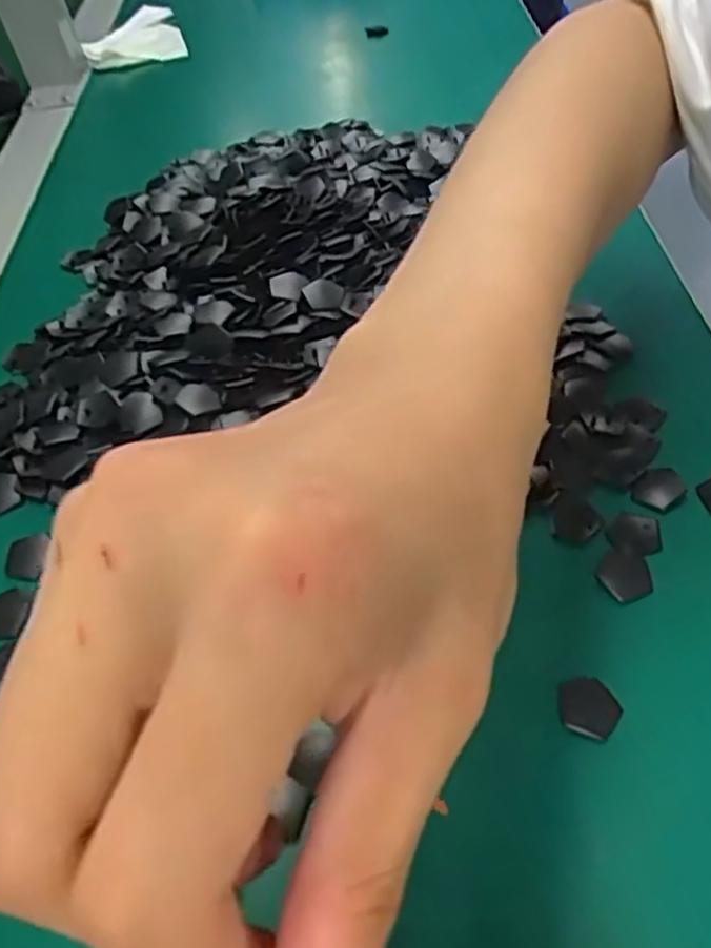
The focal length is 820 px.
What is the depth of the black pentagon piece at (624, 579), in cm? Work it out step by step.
Edge pixels: (595, 576), (651, 576)
Actual span ~ 1.9 cm
Span in the image = 651 - 595 = 56 px
Depth = focal length * actual span / span in the image = 820 * 1.9 / 56 = 27.8 cm
